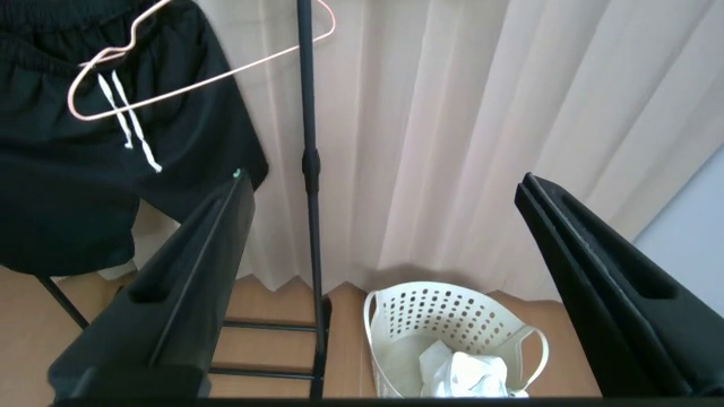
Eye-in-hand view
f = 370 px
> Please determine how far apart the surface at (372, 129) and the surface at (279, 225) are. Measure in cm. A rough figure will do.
47
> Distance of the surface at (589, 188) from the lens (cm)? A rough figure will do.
103
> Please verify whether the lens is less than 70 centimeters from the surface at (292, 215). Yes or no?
No.
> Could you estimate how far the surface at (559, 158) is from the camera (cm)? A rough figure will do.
96
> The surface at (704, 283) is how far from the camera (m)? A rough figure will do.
0.95
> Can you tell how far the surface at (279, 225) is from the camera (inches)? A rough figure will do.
48
